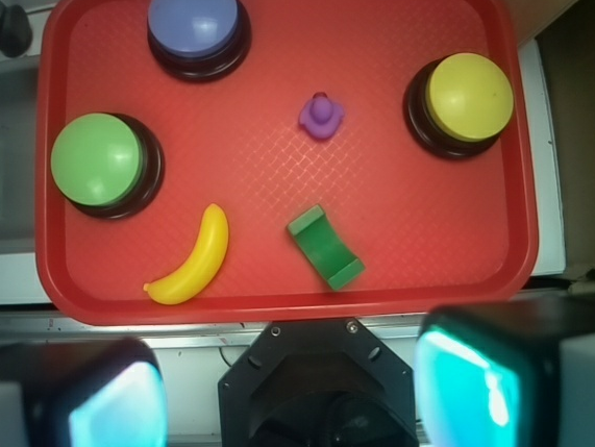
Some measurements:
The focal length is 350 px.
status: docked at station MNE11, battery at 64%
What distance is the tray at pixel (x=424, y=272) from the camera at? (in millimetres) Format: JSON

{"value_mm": 288}

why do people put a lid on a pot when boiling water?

the lid keeps the heat in so the water boils faster.

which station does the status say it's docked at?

it's docked at station MNE11.

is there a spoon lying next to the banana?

no, there's no spoon next to the banana.

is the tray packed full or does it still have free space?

it still has plenty of free space between the things on it.

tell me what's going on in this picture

a red tray seen from above holds three round domed buttons in blue, green and yellow, along with a yellow banana, a small purple toy and a green curved block. the gripper shows along the bottom edge, with a bright teal glow on both sides.

